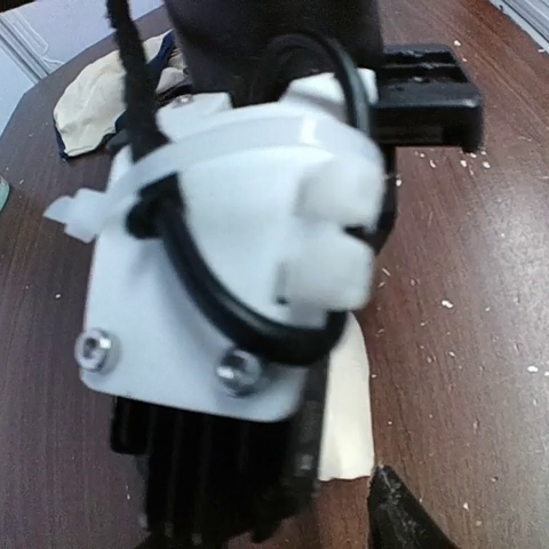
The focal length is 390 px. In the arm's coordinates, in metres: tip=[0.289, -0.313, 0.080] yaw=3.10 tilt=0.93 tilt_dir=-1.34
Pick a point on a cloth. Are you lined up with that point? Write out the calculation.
Cloth: at (89, 109)
Where the gripper would land if lowered vertically: (350, 476)
Gap right in the picture ≈ -0.249 m
Gap up in the picture ≈ 0.325 m
Picture right, in the arm's axes = (cos(yaw), sin(yaw)) = (cos(3.10), sin(3.10)) = (-0.999, 0.042)
Picture up, in the arm's axes = (-sin(yaw), cos(yaw)) = (-0.042, -0.999)
Move = gap right × picture right + gap up × picture up = -0.249 × (-0.999, 0.042) + 0.325 × (-0.042, -0.999) = (0.235, -0.335) m
Target = tip + move = (0.289, -0.313) + (0.235, -0.335) = (0.524, -0.648) m
Length of the move = √(0.235² + (-0.335)²) = 0.409 m
Lined up (within 0.02 m)? 0.409 ≥ 0.02, so no
